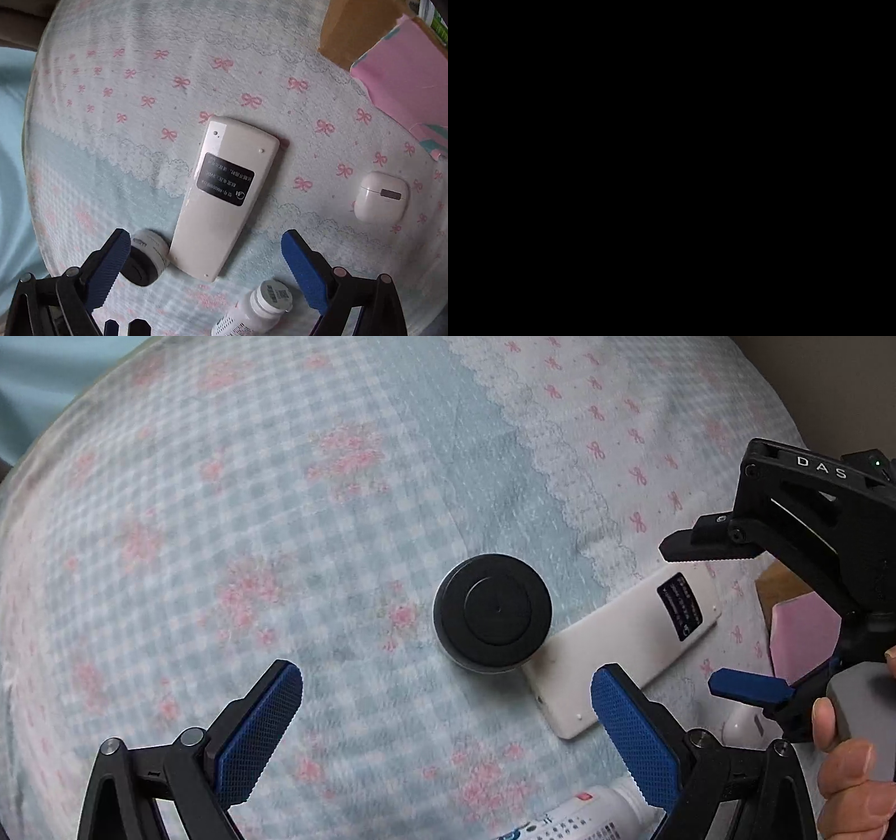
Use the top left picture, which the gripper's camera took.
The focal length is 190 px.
Operator: Verify: width of the remote at (226, 196) > 0.04m?
A) Yes
B) No
Robot: A
Operator: When you look at this picture and think about how far things are from the camera, which would you say is nearer, the bottle at (251, 317) or the jar at (147, 256)?
A) the jar
B) the bottle
Robot: B
Operator: What's the camera depth reading for the remote at (226, 196)?
A) 0.144m
B) 0.093m
Robot: A
